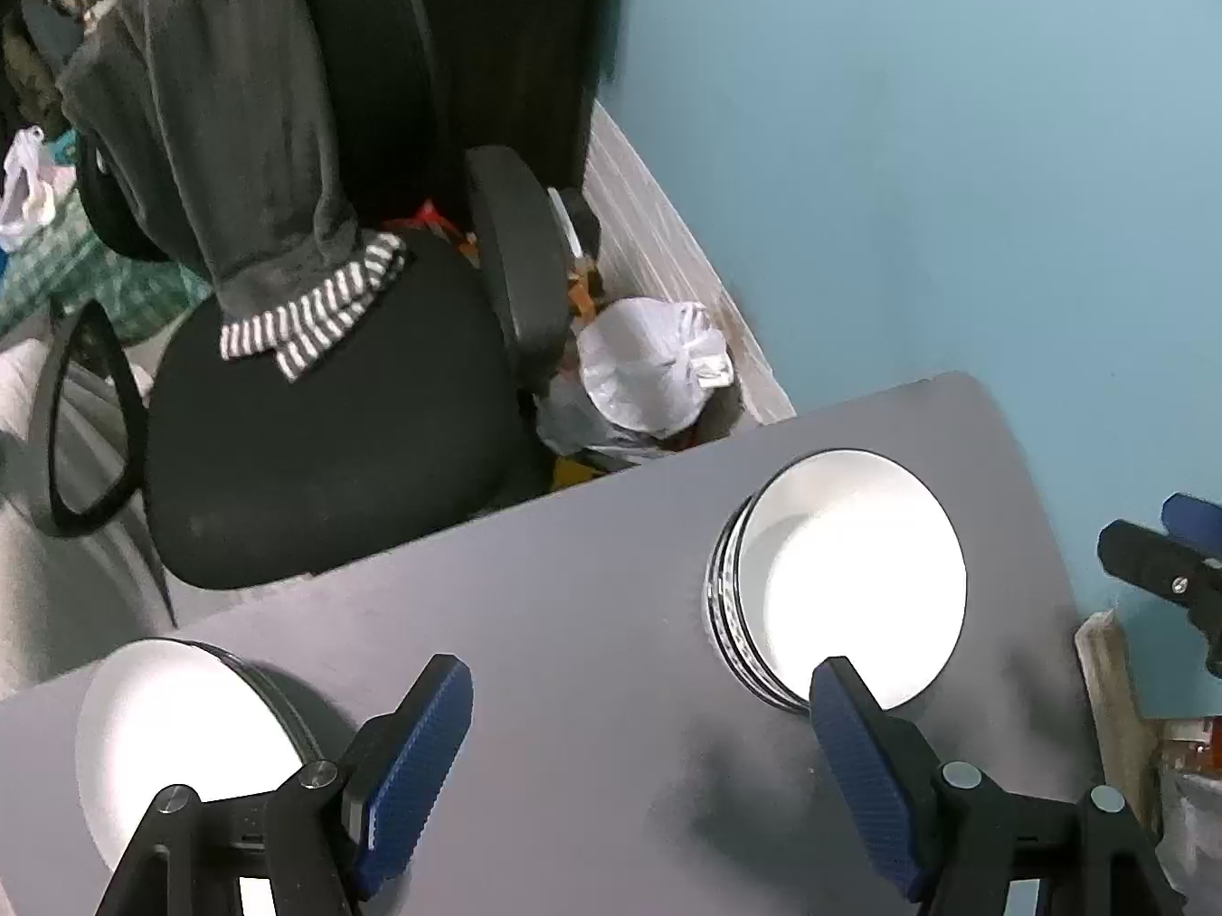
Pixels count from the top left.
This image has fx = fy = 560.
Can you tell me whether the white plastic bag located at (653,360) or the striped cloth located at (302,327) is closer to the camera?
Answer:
striped cloth
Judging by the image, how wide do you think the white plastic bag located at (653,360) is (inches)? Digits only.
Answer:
7
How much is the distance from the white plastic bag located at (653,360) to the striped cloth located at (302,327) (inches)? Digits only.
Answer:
17
